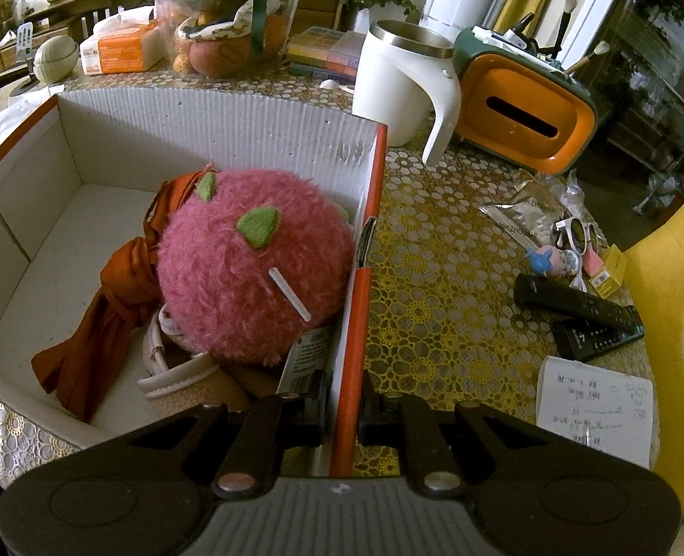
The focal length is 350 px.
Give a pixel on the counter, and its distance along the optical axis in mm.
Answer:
(437, 287), 285 mm

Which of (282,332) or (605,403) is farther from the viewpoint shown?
(605,403)

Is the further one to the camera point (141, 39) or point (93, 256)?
point (141, 39)

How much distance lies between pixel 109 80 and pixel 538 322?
65.9 cm

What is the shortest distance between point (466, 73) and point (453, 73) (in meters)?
0.050

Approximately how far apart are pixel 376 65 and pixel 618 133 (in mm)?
2343

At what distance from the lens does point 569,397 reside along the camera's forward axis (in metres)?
0.241

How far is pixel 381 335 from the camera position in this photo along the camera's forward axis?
0.824 ft

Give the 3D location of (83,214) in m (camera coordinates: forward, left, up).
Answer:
(0.251, 0.235, 0.061)

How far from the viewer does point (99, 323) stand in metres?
0.184

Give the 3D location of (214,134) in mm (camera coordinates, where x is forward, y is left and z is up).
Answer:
(231, 93, 106)

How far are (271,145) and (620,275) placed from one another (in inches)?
15.27

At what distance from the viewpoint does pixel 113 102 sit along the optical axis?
205 millimetres

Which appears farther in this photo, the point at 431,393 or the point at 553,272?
the point at 553,272

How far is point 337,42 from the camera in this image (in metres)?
0.448

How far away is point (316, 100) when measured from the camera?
1.360 ft

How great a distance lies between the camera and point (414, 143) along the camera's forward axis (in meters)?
0.396

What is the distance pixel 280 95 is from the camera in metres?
0.411
